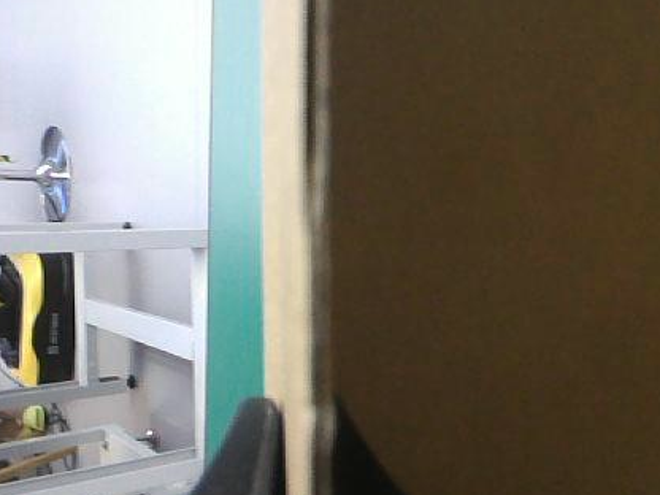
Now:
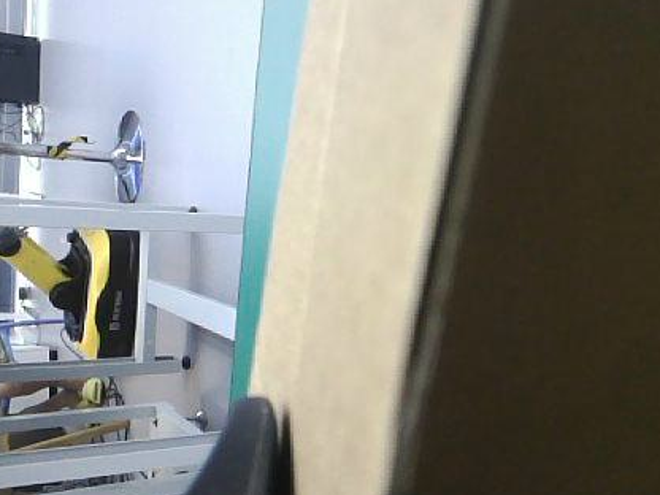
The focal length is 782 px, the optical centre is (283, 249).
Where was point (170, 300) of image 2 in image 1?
[110, 319]
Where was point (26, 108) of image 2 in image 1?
out of view
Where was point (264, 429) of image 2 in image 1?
on the gripper
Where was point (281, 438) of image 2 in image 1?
on the gripper
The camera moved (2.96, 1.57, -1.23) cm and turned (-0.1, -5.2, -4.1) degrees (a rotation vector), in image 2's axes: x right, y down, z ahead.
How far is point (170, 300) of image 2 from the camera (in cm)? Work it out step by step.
Match in image 1: (110, 319)
Lens distortion: small
Without the rotation = (110, 319) rotated by (0.1, 5.2, 4.1) degrees = (179, 307)
Disparity in x = 179 − 170 = 9 px, too small to triangulate
Depth ≈ 250.3 cm
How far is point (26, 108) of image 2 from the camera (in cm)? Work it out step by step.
Match in image 1: out of view, so can't triangulate
Depth ≈ 404.8 cm
